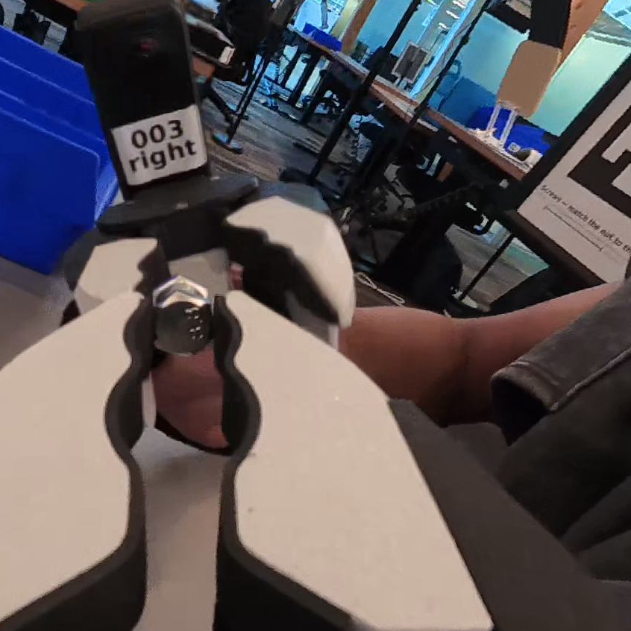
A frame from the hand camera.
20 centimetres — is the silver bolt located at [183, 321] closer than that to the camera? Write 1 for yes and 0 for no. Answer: 1
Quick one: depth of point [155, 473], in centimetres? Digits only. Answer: 31.3
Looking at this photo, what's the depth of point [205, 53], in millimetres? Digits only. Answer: 1694
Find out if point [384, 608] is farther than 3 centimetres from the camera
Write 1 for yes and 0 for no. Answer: 1
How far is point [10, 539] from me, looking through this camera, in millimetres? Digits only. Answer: 64
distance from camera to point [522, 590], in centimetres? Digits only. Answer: 7.1
